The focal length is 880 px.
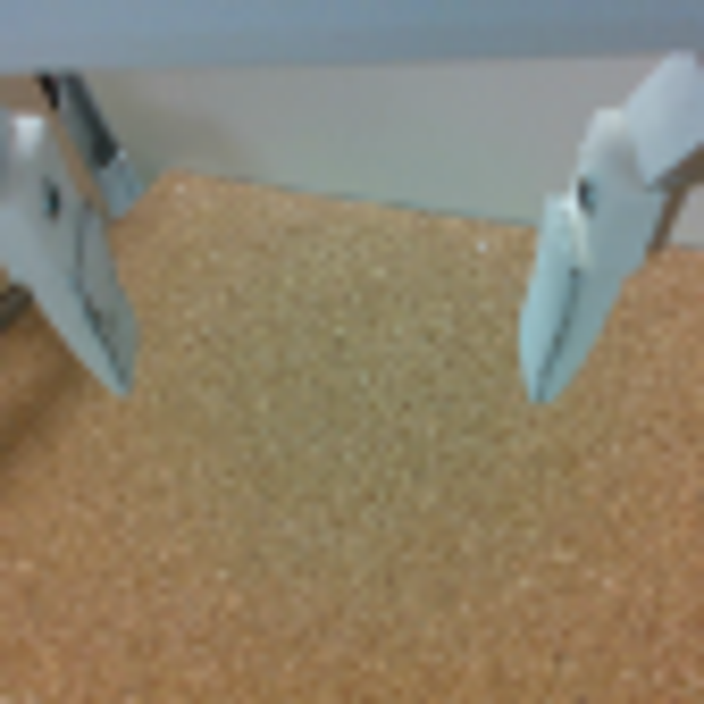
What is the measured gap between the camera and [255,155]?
58.3cm

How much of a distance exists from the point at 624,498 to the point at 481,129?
0.712 feet

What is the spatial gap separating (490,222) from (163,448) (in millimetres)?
224

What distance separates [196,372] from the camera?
0.484 meters

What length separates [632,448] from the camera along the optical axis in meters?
0.386

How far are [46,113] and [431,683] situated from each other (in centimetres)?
41.9

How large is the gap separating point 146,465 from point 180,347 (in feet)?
0.266

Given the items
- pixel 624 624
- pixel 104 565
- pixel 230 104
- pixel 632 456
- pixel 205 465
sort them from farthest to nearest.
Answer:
1. pixel 230 104
2. pixel 205 465
3. pixel 104 565
4. pixel 632 456
5. pixel 624 624

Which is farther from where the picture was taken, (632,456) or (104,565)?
(104,565)

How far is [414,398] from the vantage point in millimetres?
435

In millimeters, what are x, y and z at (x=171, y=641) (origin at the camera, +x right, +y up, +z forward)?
(-80, -122, 376)

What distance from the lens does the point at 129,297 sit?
1.783 ft

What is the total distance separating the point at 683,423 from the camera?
15.28 inches

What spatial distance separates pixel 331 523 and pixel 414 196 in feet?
0.748

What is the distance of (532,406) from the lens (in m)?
0.414

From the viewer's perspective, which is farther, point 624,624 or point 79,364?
point 79,364

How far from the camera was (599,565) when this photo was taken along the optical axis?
35.3 cm

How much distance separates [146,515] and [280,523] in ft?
0.229

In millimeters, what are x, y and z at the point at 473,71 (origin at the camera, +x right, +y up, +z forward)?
(58, 145, 456)

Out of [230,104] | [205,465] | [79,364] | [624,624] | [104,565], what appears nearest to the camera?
[624,624]

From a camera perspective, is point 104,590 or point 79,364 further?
point 79,364

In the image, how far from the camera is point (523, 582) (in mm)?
356

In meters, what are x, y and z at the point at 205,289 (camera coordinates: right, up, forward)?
(-0.093, 0.039, 0.532)
